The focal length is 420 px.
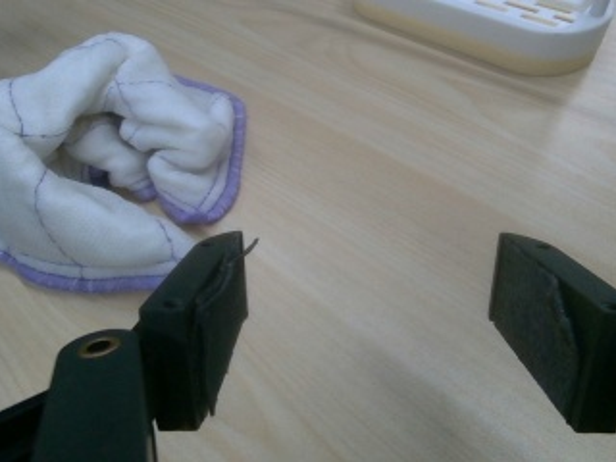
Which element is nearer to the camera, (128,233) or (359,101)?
(128,233)

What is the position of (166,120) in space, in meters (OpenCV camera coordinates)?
(-0.062, -0.049, 0.188)

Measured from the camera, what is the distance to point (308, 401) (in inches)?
5.57

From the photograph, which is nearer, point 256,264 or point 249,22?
point 256,264

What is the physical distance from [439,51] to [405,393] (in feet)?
0.672

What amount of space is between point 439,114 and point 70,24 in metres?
0.299

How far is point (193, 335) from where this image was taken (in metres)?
0.070

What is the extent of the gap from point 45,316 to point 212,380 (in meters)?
0.137

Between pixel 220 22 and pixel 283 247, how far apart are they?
0.210m

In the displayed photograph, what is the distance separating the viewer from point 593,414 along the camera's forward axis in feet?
0.224

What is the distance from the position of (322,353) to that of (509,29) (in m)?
0.195

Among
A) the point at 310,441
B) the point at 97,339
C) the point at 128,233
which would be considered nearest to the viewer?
the point at 97,339

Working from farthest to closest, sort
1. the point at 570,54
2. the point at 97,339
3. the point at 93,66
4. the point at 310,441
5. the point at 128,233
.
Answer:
1. the point at 570,54
2. the point at 93,66
3. the point at 128,233
4. the point at 310,441
5. the point at 97,339

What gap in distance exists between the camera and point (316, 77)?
25.0 cm

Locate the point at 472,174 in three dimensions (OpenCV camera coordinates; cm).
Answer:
(7.6, -2.6, 18.9)

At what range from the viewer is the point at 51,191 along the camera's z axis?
6.39 inches

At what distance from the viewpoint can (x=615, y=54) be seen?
0.228 m

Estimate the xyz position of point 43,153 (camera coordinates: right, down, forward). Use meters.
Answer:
(-0.109, -0.032, 0.179)

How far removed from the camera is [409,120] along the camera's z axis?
0.217 m

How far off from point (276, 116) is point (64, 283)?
0.132m

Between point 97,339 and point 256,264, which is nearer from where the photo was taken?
point 97,339

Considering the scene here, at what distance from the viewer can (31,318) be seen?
7.02 inches

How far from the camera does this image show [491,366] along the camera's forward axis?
0.455 feet
